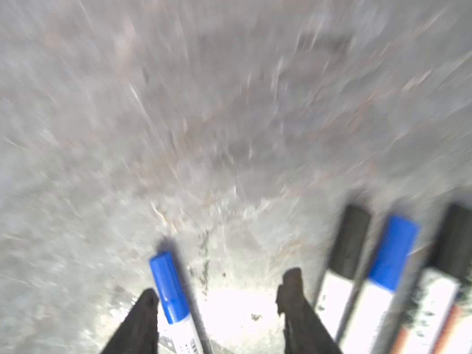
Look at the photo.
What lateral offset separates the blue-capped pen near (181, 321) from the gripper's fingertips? 0.8 inches left.
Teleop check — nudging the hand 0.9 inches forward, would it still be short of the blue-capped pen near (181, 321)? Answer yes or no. Yes.
